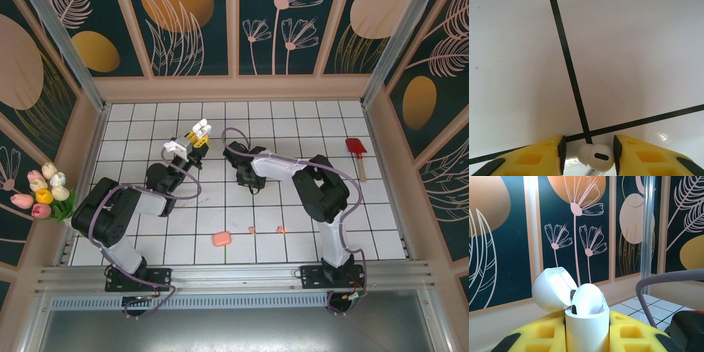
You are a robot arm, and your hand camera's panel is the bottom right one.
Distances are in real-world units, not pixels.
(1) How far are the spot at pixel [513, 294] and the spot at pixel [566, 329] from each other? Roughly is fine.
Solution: 43 centimeters
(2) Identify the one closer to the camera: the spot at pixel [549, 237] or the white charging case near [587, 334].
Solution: The white charging case near [587, 334]
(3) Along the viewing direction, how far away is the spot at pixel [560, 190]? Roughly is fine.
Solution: 49 centimeters
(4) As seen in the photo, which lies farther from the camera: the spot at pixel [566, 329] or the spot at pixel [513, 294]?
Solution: The spot at pixel [513, 294]
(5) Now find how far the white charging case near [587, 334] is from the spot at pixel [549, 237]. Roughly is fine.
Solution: 46 centimeters
